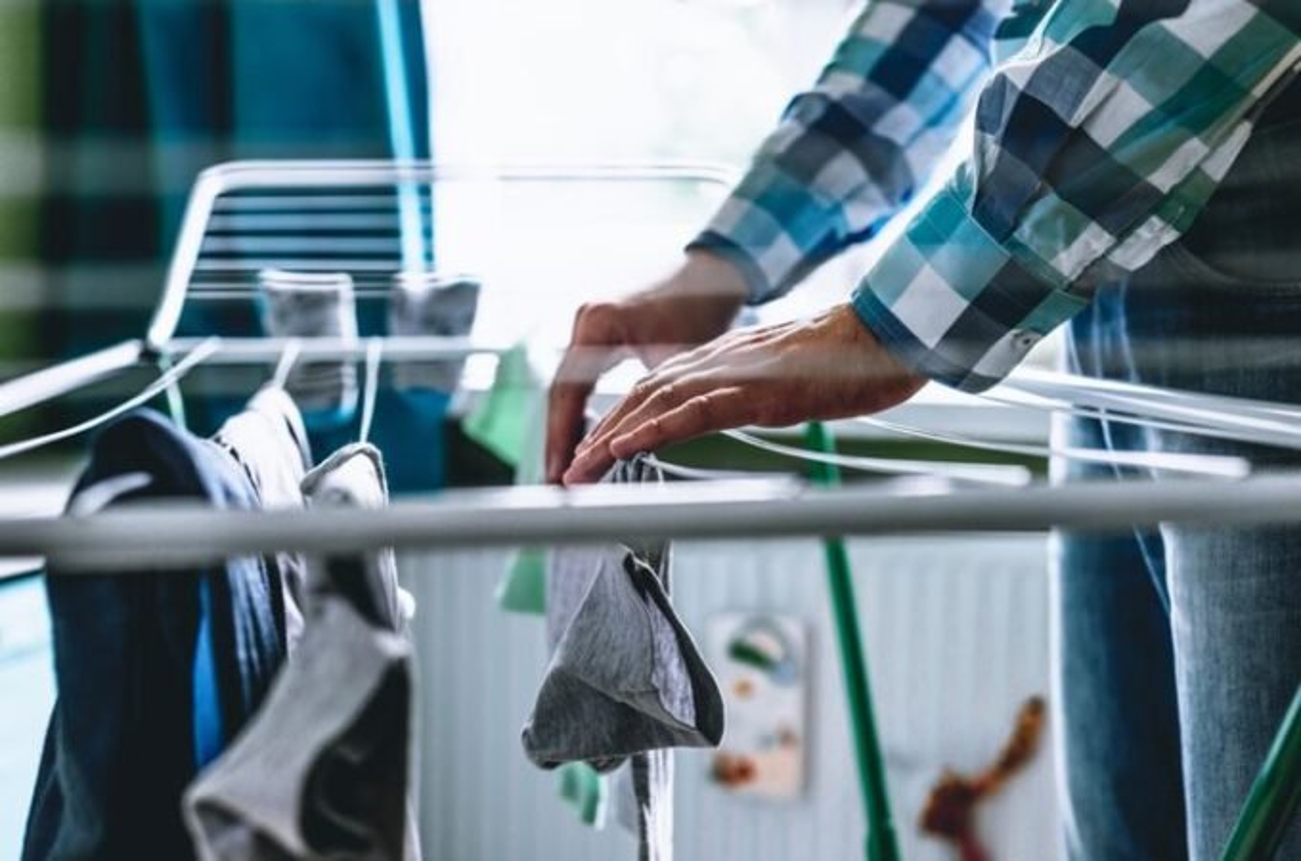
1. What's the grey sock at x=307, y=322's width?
Around 8 cm across.
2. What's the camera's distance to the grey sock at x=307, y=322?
It's roughly 205 cm from the lens.
